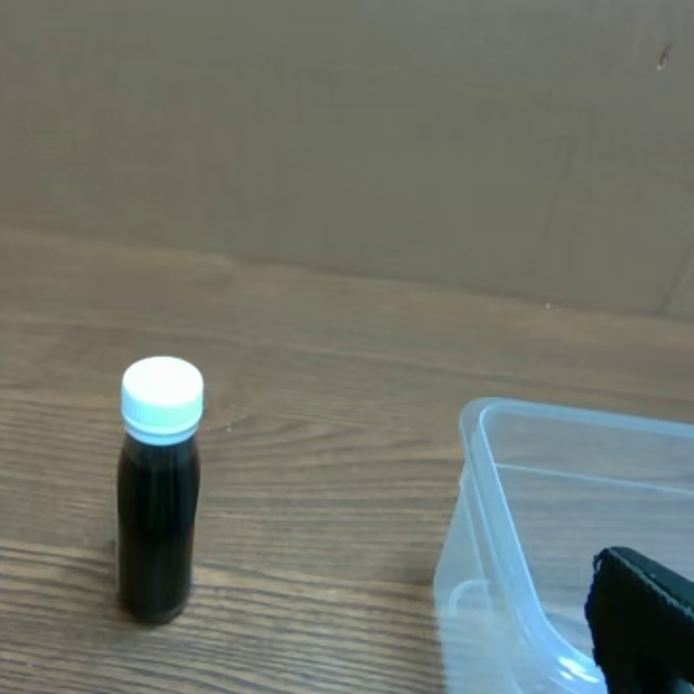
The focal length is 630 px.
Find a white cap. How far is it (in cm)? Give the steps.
Position in the image: (160, 386)
Edge pixels: (162, 357), (162, 444)
Apparent size = 444 - 357 = 87 px
Actual size: about 3.3 cm
Depth = focal length * actual size / apparent size = 630 * 3.3 / 87 = 23.9 cm
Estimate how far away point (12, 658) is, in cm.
24.5
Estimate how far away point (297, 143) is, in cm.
55.8
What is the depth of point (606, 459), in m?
0.275
